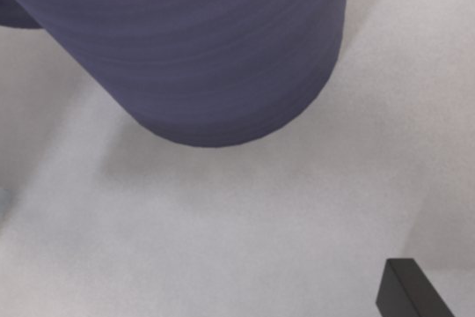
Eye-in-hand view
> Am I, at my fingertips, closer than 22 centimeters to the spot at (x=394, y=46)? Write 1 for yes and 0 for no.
1
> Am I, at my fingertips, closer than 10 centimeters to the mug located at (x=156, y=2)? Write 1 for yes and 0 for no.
1
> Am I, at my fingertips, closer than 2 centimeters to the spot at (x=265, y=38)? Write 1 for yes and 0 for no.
0
